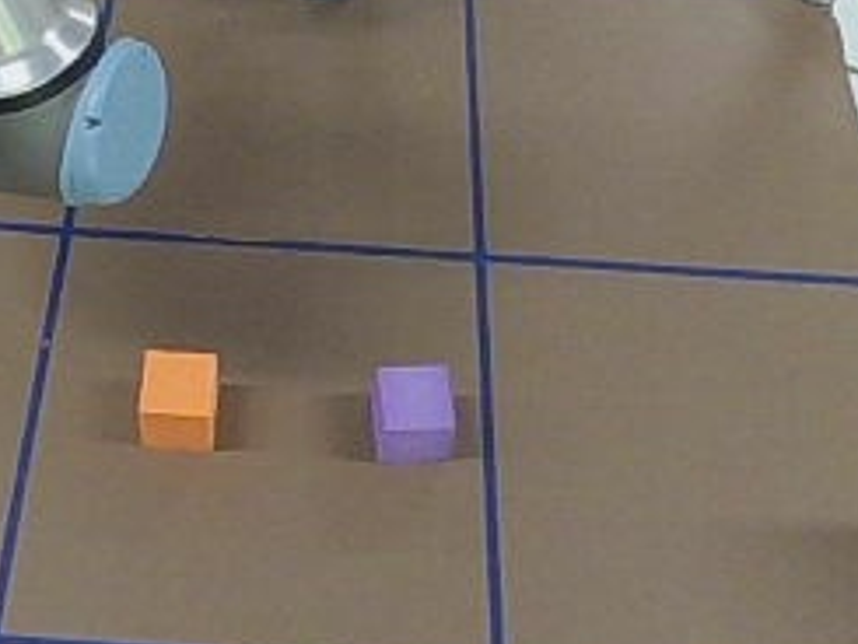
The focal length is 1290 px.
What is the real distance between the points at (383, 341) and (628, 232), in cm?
27.5
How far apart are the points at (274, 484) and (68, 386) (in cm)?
20.7
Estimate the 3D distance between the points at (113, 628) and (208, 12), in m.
0.70
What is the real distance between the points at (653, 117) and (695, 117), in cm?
4.4
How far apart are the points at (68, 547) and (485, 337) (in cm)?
41.9
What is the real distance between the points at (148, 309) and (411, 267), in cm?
25.2
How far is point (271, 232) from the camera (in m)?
1.25
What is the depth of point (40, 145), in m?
0.86
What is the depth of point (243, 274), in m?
1.22
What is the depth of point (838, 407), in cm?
114.1
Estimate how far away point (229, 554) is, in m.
1.06
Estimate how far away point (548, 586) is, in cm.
104.6
